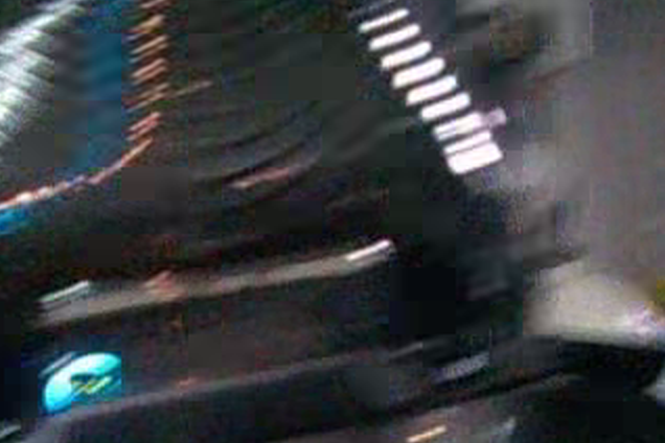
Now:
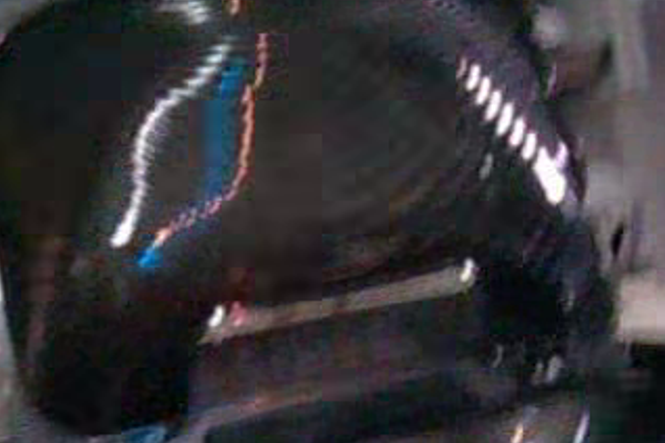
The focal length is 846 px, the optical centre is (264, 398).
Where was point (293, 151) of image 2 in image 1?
[176, 98]
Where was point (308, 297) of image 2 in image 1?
[185, 272]
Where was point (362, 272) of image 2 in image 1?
[249, 245]
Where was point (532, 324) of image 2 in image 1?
[449, 314]
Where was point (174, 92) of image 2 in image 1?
[36, 18]
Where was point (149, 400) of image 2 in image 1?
[0, 387]
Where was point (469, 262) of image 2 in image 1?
[370, 238]
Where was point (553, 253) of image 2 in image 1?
[475, 234]
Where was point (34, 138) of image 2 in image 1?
out of view
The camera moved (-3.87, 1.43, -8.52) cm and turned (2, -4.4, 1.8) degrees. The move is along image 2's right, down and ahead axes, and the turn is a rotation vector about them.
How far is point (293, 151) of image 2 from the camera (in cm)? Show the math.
In image 1: (176, 98)
Lens distortion: small
Without the rotation = (176, 98) rotated by (-2, 4.4, -1.8) degrees = (233, 134)
Disparity in x = 233 − 293 = -60 px
Pixels from centre = 233 − 264 = -31 px
Depth = (focal length × move right − pixels from centre × move ahead) / disparity = (846 × (-3.87) − (-31) × (-8.52)) / (-60) = (-3274.02 − 264.12) / (-60) = -3538.14 / (-60) = 59.0 cm
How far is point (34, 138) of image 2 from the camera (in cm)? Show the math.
In image 1: out of view, so can't triangulate
Estimated depth ≈ 57.2 cm
